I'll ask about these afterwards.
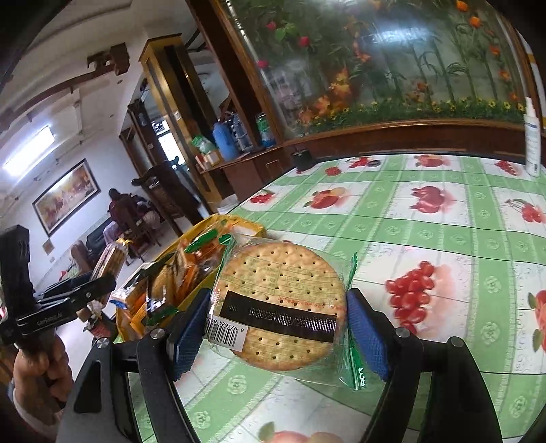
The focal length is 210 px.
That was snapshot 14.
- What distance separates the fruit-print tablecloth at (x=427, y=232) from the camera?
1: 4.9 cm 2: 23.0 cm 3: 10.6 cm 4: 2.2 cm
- 2
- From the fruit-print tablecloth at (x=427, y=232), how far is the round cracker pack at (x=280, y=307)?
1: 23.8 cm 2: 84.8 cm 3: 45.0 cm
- 1
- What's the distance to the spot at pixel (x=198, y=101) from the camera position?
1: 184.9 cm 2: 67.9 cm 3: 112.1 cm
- 1
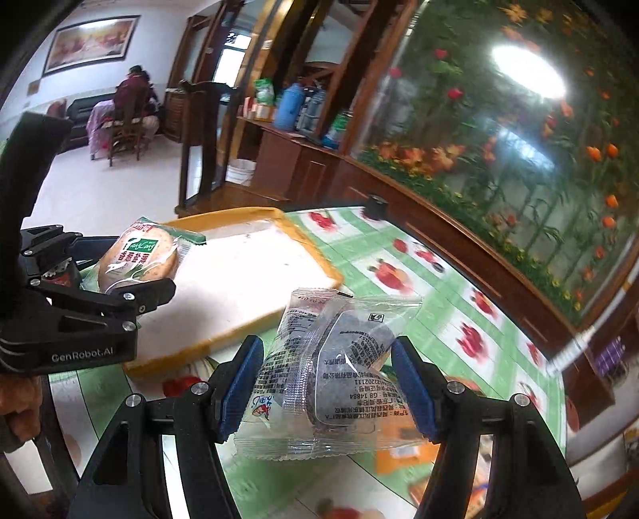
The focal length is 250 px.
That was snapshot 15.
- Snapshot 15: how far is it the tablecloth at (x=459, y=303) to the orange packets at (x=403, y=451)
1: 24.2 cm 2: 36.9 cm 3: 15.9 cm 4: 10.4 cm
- 2
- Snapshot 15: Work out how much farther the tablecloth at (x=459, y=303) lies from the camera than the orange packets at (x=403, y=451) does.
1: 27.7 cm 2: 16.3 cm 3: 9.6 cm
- 1
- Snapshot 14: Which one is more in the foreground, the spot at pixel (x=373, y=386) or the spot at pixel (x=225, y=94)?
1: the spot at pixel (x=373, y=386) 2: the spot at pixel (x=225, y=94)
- 1
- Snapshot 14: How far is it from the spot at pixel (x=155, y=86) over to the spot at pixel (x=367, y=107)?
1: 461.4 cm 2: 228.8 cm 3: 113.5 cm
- 2
